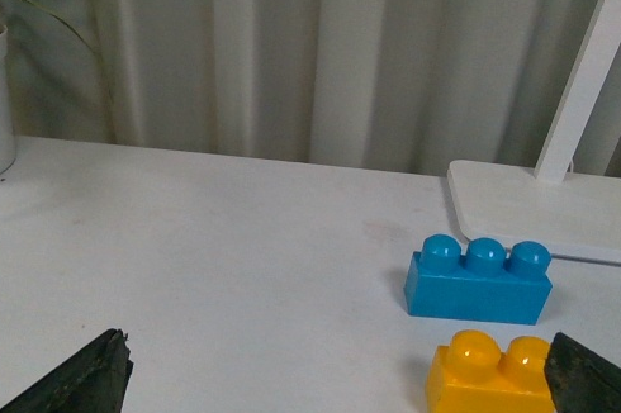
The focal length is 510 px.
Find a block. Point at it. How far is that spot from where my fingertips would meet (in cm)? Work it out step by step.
Where the fingertips would meet: at (335, 347), depth ≈ 10.2 cm
Block: at (486, 285), depth ≈ 35.5 cm
Forward = object depth - fingertip depth = 35.5 - 10.2 = 25.3 cm
Right of the fingertips ≈ 13.1 cm
Down from the fingertips ≈ 0.3 cm
Distance = √(forward² + right² + down²) = √(25.3² + 13.1² + 0.3²) = 28.5 cm
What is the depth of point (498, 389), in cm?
27.0
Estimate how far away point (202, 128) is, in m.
0.669
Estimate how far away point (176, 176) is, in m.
0.551
